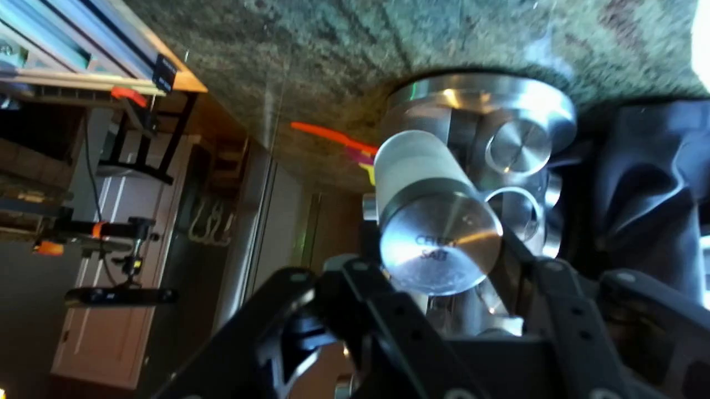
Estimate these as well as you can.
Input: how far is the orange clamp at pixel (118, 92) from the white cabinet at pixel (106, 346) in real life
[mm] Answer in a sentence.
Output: The distance of the white cabinet at pixel (106, 346) from the orange clamp at pixel (118, 92) is about 3399 millimetres.
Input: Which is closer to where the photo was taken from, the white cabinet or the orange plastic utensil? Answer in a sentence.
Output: When the white cabinet and the orange plastic utensil are compared by distance to the camera, the closer is the orange plastic utensil.
